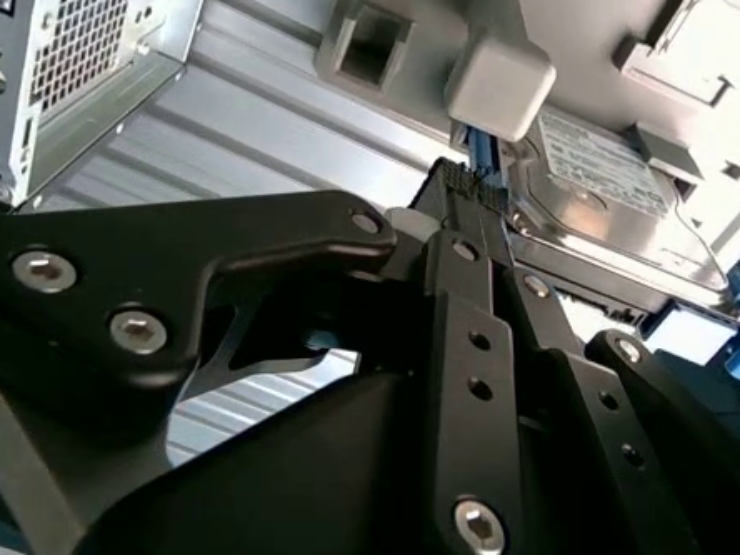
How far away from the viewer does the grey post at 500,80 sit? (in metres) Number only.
0.202

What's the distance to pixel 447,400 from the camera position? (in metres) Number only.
0.080

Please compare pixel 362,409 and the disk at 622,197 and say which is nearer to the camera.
pixel 362,409

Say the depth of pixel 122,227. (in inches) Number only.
3.4

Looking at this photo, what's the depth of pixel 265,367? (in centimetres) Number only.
10.6

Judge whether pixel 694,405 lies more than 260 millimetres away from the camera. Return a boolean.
false

